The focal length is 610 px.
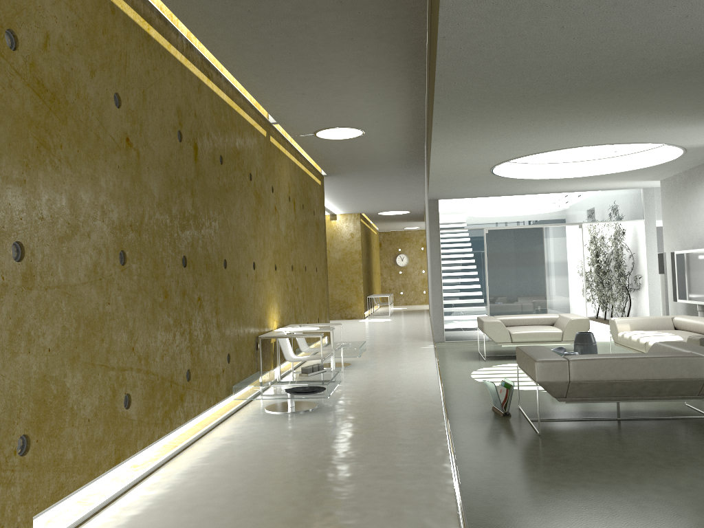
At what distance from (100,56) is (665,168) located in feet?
26.8

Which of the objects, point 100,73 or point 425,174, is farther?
point 425,174

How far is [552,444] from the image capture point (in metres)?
4.41

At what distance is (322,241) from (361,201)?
4.71 metres

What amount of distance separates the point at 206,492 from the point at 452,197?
28.3 feet

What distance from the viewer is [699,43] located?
4.00 meters

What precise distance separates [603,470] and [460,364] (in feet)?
15.6

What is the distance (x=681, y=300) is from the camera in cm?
914

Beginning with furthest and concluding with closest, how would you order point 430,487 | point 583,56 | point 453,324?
1. point 453,324
2. point 583,56
3. point 430,487

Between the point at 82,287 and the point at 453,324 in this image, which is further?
the point at 453,324

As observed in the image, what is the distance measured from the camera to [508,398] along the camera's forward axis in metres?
5.33

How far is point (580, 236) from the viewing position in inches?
442

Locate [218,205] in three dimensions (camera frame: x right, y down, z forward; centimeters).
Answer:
(-125, -55, 572)

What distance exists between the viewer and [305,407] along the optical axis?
19.8ft

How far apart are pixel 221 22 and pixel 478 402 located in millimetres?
4122

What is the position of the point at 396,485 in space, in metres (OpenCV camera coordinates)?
(0.27, 1.34, 3.69)

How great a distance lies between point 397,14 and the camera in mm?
4746

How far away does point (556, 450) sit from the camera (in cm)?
425

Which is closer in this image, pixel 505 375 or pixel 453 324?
pixel 505 375

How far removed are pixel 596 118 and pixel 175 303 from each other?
4252mm

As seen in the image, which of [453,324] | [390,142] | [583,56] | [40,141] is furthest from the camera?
[453,324]

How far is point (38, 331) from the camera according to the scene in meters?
2.97

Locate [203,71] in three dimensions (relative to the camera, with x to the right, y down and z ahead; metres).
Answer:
(-1.33, -1.73, 5.47)
